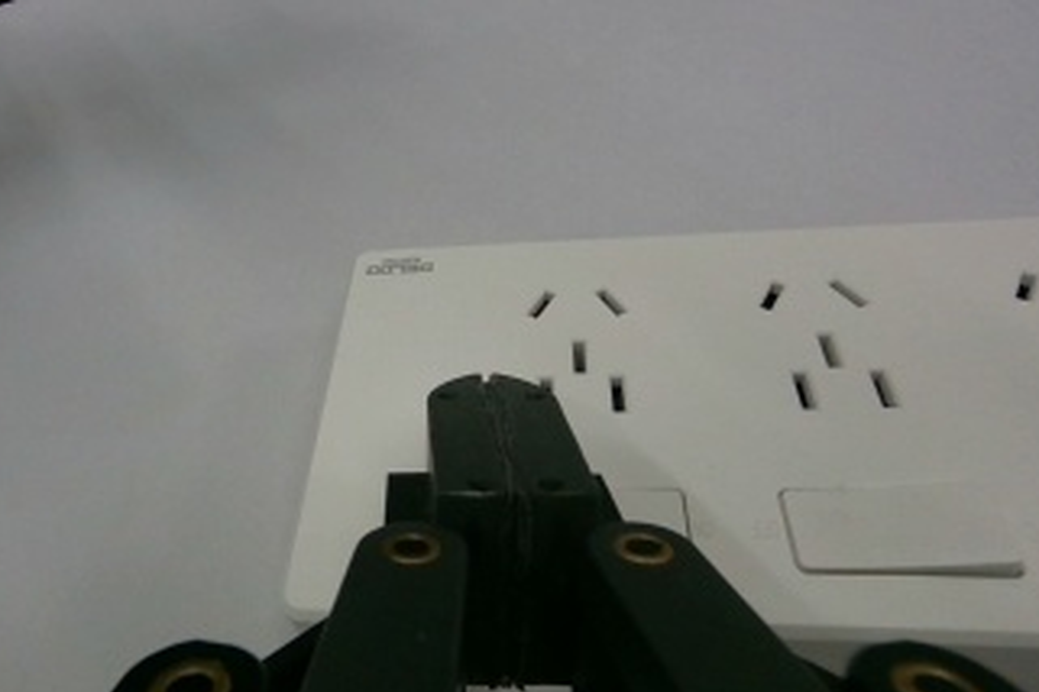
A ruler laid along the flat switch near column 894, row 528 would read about 3.1 cm.
